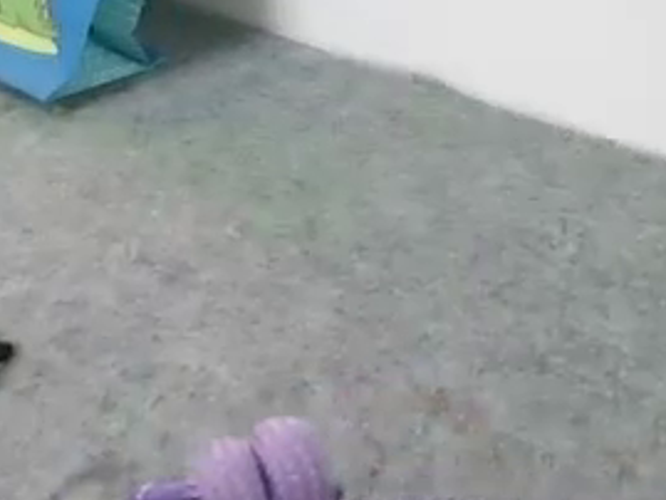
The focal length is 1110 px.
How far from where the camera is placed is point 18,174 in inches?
21.00

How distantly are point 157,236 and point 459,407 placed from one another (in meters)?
0.165

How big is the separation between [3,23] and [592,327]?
34.8 cm

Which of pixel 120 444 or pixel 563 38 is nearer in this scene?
pixel 120 444

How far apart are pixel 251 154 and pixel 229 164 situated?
0.013 meters

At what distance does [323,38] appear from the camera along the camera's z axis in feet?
2.122

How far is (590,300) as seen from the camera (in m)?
0.454

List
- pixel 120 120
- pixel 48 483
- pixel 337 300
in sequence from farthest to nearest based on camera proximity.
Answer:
pixel 120 120 > pixel 337 300 > pixel 48 483

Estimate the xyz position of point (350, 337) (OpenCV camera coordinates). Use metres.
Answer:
(0.007, 0.034, 0.434)

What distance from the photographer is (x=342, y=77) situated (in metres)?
0.621

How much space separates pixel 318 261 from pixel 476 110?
16.0 centimetres

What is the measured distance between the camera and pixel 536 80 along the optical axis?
1.891ft

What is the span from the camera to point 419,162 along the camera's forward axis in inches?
21.50

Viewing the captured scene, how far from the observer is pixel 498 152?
55.4 cm

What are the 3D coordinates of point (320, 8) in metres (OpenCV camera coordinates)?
(-0.007, -0.135, 0.638)

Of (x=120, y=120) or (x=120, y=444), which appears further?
(x=120, y=120)

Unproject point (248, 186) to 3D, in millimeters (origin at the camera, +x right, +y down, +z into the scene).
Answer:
(-39, -29, 525)

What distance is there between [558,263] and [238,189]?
0.500 ft

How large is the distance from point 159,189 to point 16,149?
0.082m

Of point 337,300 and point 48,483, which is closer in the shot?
point 48,483

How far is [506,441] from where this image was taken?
386mm

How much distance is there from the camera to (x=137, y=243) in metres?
0.487

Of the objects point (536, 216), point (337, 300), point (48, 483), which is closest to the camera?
point (48, 483)
